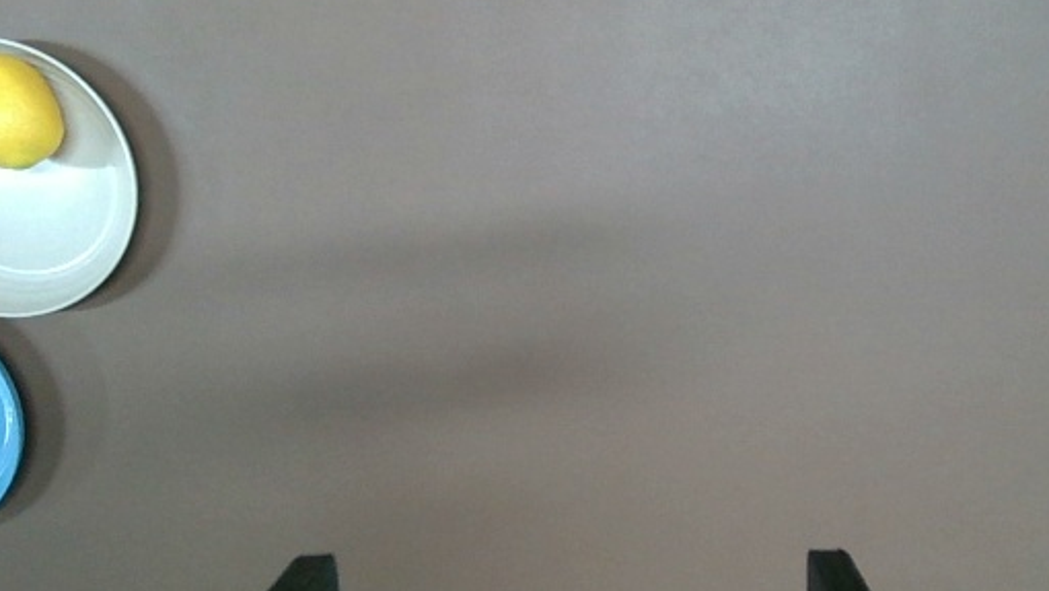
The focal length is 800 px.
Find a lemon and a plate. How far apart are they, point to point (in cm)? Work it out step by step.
Lemon: pixel (13, 110), depth ≈ 52.8 cm
Plate: pixel (50, 227), depth ≈ 59.6 cm
Gap across the image ≈ 7.9 cm
Depth gap = 59.6 − 52.8 = 6.8 cm
Straight-line distance = √(gap across the image² + depth gap²) = √(7.9² + 6.8²) = 10.4 cm
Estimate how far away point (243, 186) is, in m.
0.597
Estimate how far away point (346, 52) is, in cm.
57.8
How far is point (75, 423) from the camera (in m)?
0.633
